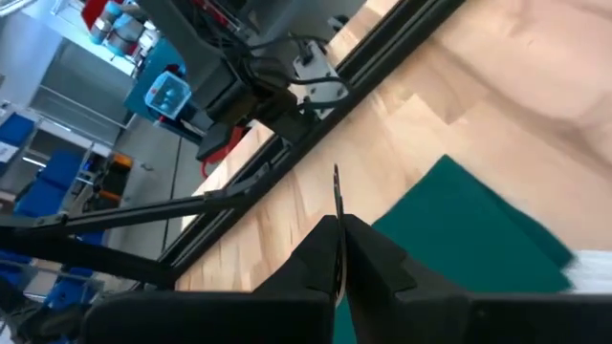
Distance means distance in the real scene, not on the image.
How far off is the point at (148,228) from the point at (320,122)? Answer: I get 3.570 meters.
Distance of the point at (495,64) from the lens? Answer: The depth is 0.275 meters.
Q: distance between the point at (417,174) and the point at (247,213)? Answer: About 0.278 meters.
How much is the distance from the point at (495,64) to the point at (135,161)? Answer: Close to 4.960 meters.
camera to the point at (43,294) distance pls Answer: Its depth is about 2.985 meters.
